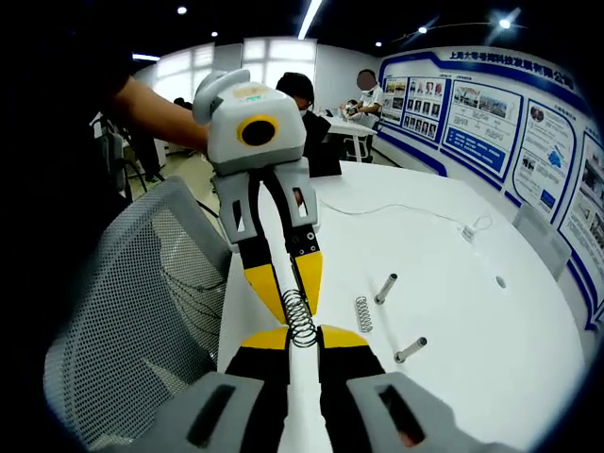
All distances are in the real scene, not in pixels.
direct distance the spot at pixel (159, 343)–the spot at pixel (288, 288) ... 20.3 cm
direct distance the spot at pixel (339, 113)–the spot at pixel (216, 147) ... 363.9 cm
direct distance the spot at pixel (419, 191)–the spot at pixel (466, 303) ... 48.8 cm
